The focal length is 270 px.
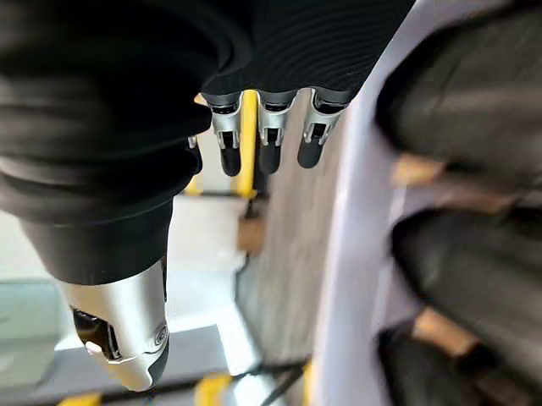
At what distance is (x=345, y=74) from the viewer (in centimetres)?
8.7

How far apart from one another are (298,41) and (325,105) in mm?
55

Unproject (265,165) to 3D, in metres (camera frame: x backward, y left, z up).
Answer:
(-0.189, -0.005, 0.036)

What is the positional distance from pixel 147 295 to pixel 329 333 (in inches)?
13.69

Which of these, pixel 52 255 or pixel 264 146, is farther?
pixel 264 146

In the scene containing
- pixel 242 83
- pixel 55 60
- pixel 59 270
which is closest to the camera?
pixel 55 60

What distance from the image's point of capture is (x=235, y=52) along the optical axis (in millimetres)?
62

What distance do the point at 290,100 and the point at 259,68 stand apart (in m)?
0.055

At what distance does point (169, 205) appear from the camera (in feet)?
0.233

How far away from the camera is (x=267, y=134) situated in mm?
158

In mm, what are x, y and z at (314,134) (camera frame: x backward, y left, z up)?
(-145, -31, 44)

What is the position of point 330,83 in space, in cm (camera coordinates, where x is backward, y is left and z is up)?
(-9.0, -2.4, 4.5)

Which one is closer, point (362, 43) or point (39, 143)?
point (39, 143)

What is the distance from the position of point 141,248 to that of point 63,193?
22mm

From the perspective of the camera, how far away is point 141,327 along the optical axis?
0.079 meters

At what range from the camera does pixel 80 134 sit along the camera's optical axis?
46 millimetres

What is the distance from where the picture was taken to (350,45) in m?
0.074

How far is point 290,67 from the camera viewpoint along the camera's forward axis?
0.259ft

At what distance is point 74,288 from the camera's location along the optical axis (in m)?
0.066

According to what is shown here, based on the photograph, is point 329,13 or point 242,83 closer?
point 329,13

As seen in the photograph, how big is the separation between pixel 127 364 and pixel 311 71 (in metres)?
0.107

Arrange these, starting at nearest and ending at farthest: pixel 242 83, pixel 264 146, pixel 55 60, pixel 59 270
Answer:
pixel 55 60 < pixel 59 270 < pixel 242 83 < pixel 264 146
